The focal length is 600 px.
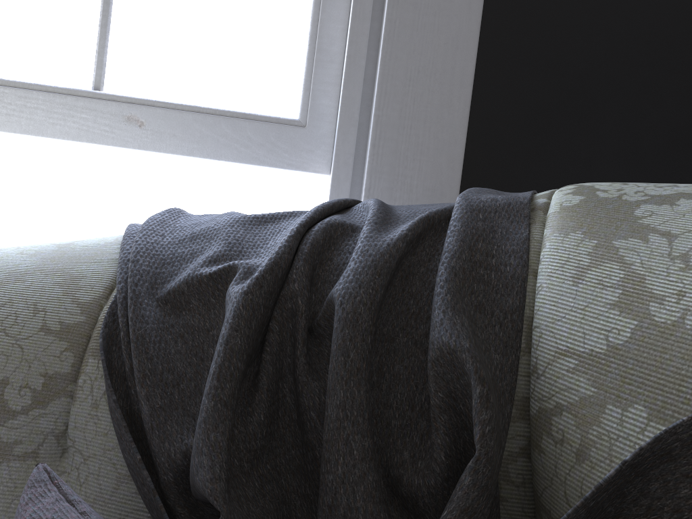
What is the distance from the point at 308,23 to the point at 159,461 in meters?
0.97

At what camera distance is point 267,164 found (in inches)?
46.0

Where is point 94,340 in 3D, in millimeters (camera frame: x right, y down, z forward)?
(-231, 64, 550)

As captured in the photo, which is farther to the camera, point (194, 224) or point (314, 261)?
point (194, 224)

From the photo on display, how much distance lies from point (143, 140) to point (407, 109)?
19.9 inches

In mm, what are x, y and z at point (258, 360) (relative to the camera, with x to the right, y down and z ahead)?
(-74, 75, 507)

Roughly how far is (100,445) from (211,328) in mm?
134

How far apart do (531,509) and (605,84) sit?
1.08 meters

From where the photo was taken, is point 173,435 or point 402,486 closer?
point 402,486

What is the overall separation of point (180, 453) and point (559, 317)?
11.9 inches

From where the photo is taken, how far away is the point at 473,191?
59 centimetres

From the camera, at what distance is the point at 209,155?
1.16 metres

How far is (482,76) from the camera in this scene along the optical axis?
4.10 ft

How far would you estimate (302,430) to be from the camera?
1.59 ft

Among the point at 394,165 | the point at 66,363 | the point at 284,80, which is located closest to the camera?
the point at 66,363

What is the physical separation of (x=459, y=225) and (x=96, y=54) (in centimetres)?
93

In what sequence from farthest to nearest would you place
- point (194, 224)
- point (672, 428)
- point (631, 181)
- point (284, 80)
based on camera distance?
point (631, 181), point (284, 80), point (194, 224), point (672, 428)

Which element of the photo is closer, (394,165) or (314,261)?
(314,261)

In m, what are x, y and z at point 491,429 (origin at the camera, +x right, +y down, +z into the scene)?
(0.10, 0.10, 0.40)

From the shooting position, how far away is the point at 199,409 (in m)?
0.49

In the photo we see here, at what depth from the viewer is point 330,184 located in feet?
3.70

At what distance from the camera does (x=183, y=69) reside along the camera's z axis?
3.86 feet

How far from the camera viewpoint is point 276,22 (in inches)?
46.7
